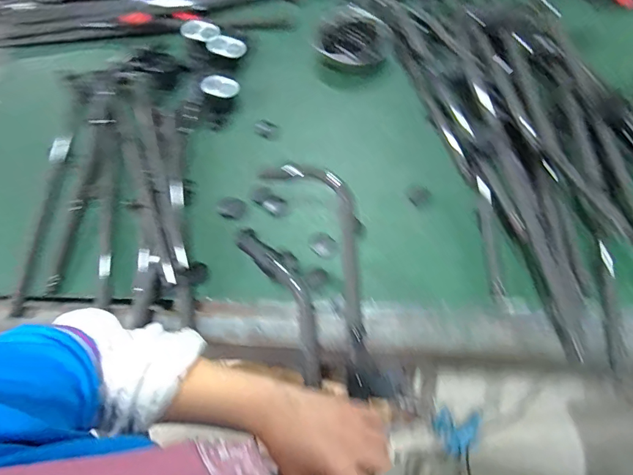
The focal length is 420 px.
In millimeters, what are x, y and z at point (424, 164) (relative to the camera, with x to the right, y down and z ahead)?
(211, -142, 819)

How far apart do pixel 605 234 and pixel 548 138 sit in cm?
18.5

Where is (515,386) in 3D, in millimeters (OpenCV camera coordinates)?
(645, 484, 1339)

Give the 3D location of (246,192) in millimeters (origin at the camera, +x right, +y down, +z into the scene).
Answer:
(-121, -77, 728)

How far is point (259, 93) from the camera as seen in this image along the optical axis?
34.09 inches

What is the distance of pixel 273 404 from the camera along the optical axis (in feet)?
1.29

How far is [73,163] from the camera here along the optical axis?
0.76 meters

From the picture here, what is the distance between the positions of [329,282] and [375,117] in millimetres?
402

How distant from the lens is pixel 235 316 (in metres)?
0.61

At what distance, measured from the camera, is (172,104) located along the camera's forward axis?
815 millimetres

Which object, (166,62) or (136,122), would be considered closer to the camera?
(136,122)

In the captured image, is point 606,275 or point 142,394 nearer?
point 142,394

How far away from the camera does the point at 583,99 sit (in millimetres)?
713

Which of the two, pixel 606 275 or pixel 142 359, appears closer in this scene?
pixel 142 359

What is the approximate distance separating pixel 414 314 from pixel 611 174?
41.4cm

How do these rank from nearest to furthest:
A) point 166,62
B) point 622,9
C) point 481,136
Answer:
point 481,136
point 166,62
point 622,9

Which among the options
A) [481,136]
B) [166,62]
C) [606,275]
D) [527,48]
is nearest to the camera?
[606,275]

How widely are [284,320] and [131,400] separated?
0.26 m

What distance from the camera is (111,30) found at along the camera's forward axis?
0.98 m

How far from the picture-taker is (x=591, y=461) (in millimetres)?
1319

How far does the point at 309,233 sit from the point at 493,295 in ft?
0.97

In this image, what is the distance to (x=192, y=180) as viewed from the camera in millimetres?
747

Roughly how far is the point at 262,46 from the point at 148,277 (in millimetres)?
543
